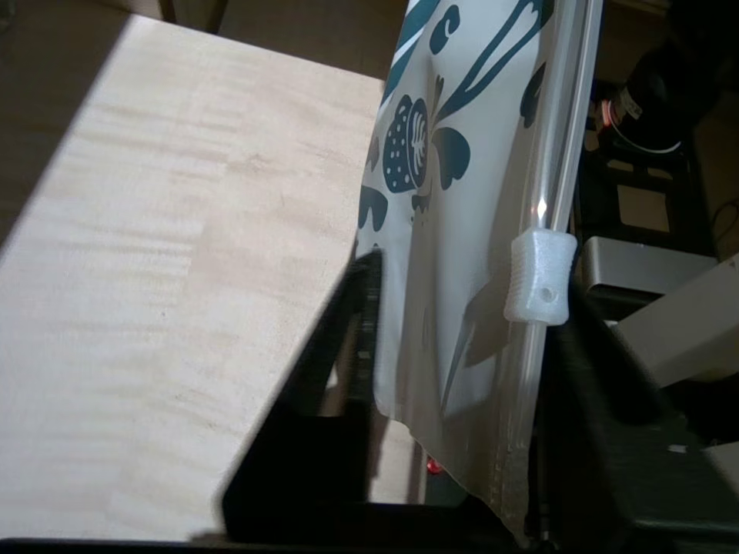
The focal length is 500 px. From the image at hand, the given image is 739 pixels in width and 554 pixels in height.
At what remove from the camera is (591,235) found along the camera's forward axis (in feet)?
1.539

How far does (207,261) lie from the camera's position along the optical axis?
0.250 m

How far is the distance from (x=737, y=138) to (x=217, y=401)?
1.893 m

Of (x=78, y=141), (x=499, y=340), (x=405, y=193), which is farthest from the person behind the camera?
(x=78, y=141)

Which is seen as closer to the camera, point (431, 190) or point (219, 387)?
point (431, 190)

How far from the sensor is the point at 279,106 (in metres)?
0.298

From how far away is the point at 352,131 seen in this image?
29.9 centimetres

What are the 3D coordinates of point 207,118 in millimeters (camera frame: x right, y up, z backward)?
(-89, 87, -286)

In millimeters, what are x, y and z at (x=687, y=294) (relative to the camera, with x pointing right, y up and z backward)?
(206, -11, -306)

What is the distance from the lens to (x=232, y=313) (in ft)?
0.791

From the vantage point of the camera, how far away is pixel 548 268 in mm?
76

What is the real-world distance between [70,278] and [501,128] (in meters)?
0.216

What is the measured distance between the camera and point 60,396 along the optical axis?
0.215m

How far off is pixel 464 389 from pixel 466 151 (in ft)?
0.157

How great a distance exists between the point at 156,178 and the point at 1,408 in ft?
0.402

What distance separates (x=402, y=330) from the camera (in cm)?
12.3

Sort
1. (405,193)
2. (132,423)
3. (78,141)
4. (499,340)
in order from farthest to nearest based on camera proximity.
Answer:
(78,141) → (132,423) → (405,193) → (499,340)

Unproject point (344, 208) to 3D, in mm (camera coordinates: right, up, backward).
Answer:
(-13, 37, -276)

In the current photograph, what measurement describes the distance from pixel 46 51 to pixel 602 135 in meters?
0.487

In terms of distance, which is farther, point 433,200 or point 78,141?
point 78,141

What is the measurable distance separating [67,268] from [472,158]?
0.690 feet

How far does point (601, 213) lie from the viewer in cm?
48.2

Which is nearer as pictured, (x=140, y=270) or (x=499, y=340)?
(x=499, y=340)
